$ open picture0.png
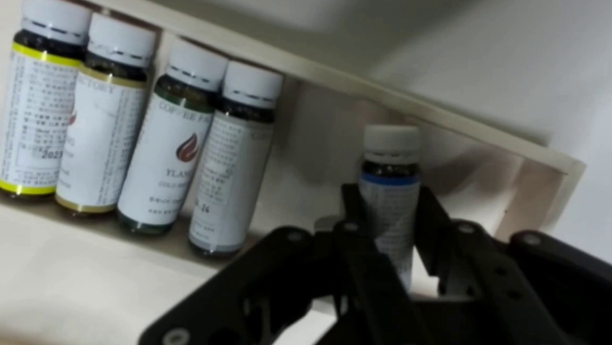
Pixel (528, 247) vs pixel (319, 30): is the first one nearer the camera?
Yes.
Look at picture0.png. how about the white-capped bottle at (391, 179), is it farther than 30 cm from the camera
No.
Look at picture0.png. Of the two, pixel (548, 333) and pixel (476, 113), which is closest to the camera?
pixel (548, 333)
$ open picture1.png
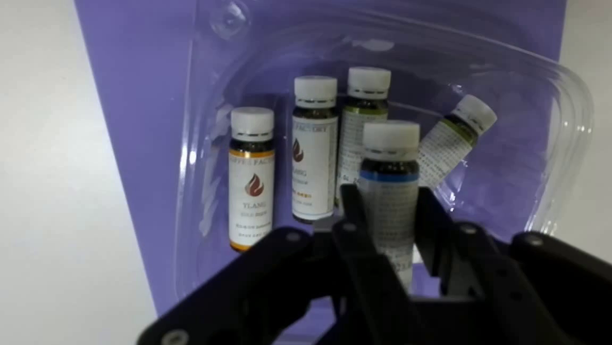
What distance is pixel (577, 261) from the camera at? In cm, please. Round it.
11
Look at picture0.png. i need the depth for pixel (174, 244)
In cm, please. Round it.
16
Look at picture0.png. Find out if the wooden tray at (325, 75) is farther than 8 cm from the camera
Yes.
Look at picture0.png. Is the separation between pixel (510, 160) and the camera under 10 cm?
No.
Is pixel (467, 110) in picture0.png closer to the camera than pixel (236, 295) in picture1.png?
No.
